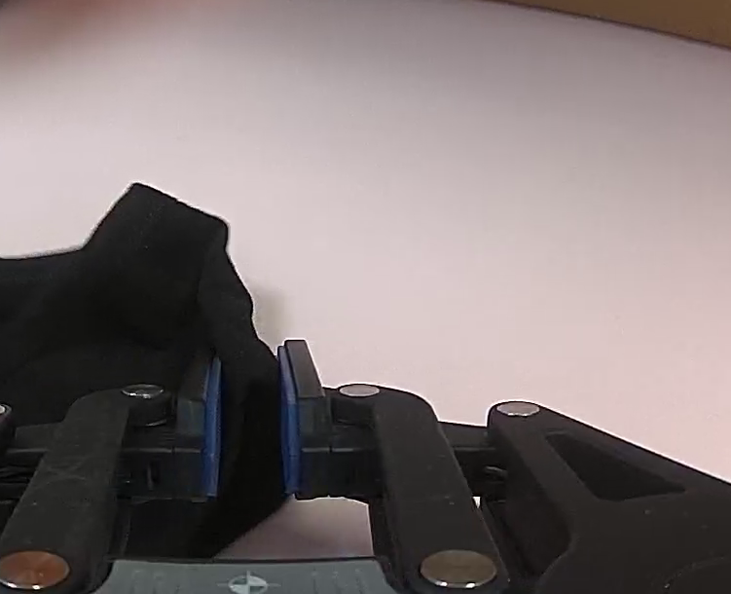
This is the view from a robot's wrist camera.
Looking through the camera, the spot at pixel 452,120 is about 9.3 inches away.
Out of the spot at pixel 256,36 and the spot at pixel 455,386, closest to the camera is the spot at pixel 455,386.
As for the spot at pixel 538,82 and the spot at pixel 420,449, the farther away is the spot at pixel 538,82.
